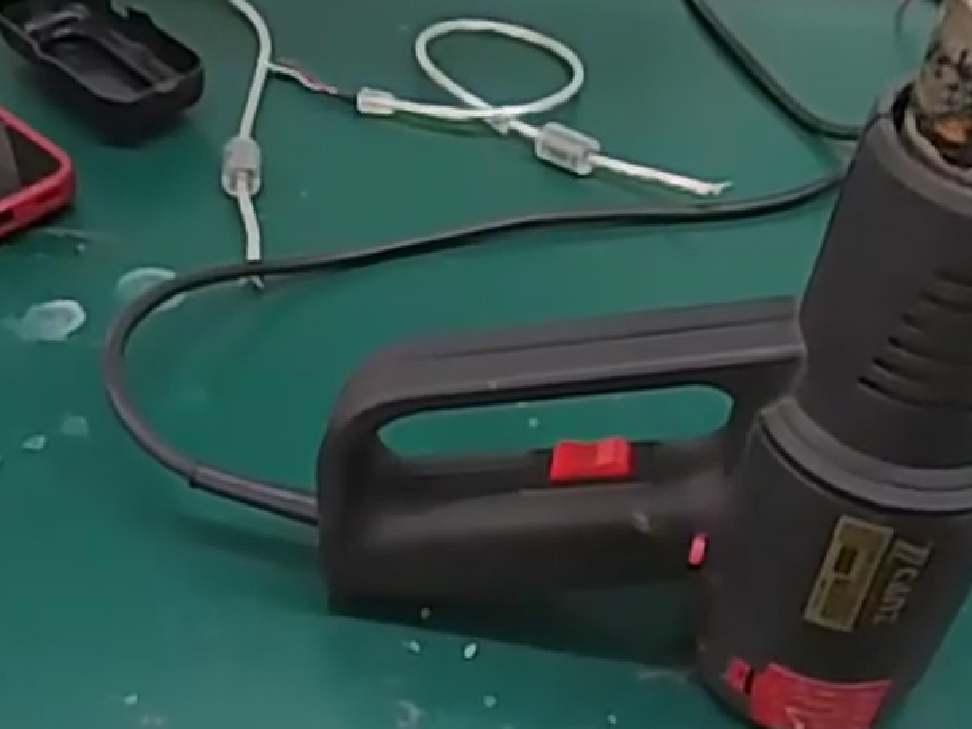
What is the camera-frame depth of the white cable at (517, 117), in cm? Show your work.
Edge pixels: (359, 89), (720, 194)
Real span across the view ≈ 17.4 cm
Span in pixels = sqrt((720 - 359)^2 + (194 - 89)^2) = 376 px
Focal length ≈ 1260 px
Distance = focal length * real span / span in pixels = 1260 * 17.4 / 376 = 58.3 cm
